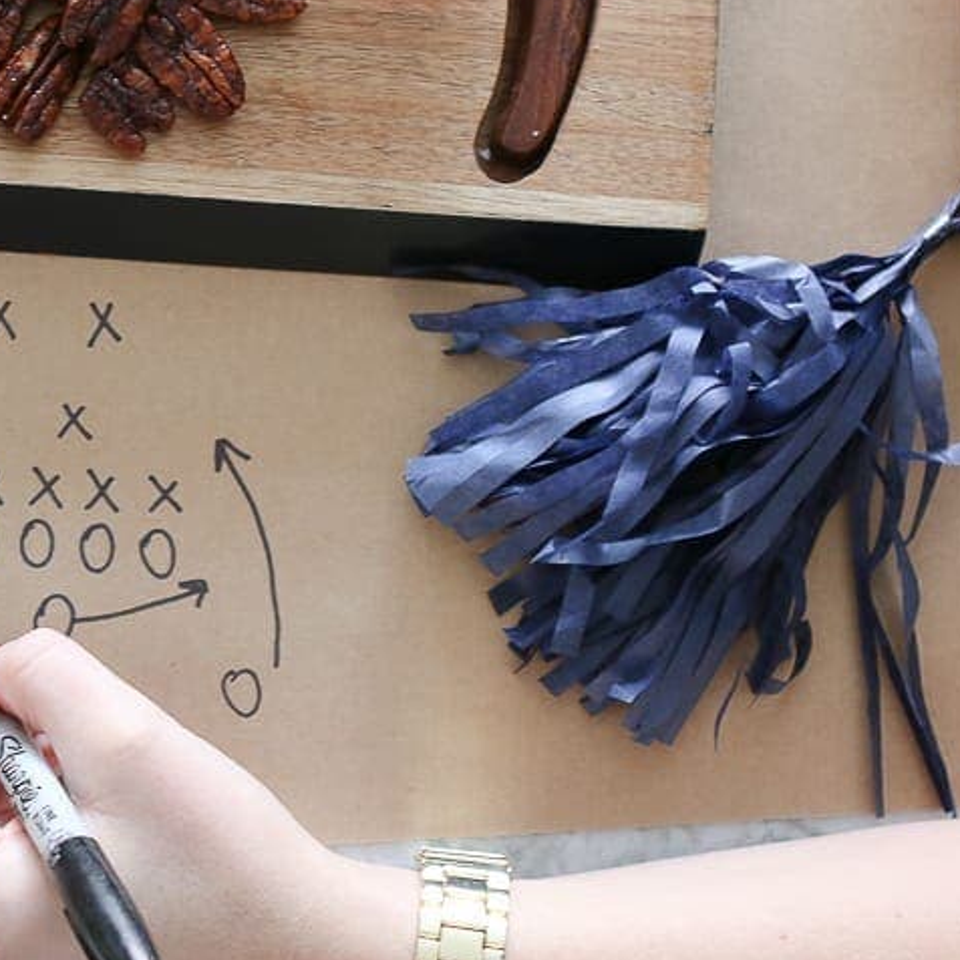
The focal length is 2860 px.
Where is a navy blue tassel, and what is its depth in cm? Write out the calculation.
Location: (703, 473)
Edges: (461, 534), (944, 401)
Size in pixels = √((944 - 461)² + (534 - 401)²) = 501 px
Physical size ≈ 13.3 cm
Distance from the camera = focal length × physical size / size in pixels = 2860 × 13.3 / 501 = 75.9 cm
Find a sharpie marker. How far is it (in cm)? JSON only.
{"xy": [69, 858], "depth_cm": 66.2}
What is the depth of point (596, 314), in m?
0.762
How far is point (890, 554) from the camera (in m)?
0.787
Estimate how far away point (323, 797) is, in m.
0.761
